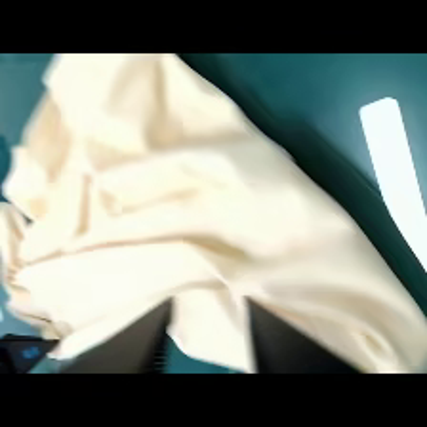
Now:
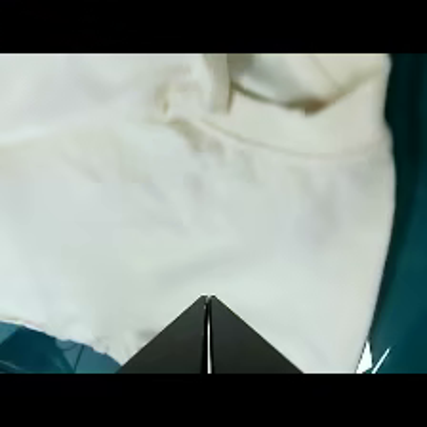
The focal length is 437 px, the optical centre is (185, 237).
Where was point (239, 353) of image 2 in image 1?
on the gripper
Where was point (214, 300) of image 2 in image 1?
on the gripper
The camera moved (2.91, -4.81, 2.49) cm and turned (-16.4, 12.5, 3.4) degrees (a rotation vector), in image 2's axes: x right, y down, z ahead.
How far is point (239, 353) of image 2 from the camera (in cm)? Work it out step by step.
Same point in image 1: it moves with the camera, so can't triangulate
Depth ≈ 11.5 cm
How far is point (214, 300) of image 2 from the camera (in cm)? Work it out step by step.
Same point in image 1: it moves with the camera, so can't triangulate
Depth ≈ 15.9 cm
